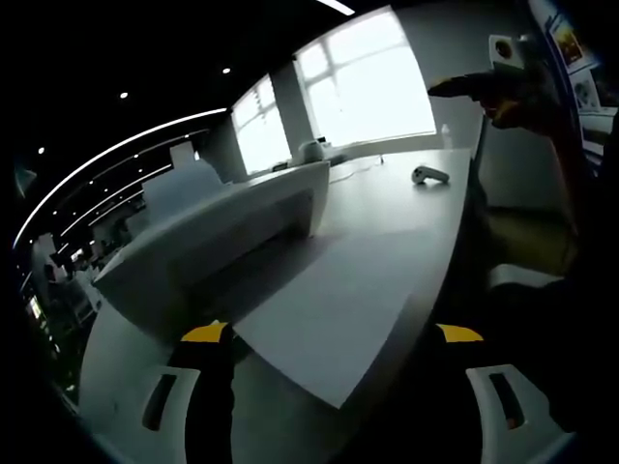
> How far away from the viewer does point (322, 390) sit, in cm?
10.6 centimeters.
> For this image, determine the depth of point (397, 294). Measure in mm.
182 millimeters.
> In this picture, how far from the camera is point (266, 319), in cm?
19.4 centimeters.
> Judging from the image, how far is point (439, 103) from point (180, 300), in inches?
91.5 inches.
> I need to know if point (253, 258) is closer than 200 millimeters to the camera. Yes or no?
No.
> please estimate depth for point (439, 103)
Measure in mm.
1504 millimeters.
